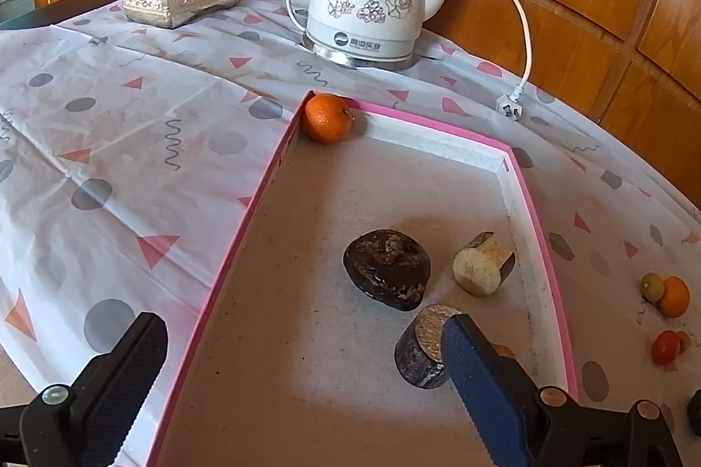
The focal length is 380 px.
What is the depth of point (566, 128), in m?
0.414
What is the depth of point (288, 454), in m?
0.136
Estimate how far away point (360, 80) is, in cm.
39.1
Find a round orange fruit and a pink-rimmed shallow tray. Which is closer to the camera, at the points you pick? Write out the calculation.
Round orange fruit: at (328, 119), depth ≈ 27.4 cm
Pink-rimmed shallow tray: at (293, 427), depth ≈ 14.5 cm
Comparison: 14.5 < 27.4
Closer: pink-rimmed shallow tray
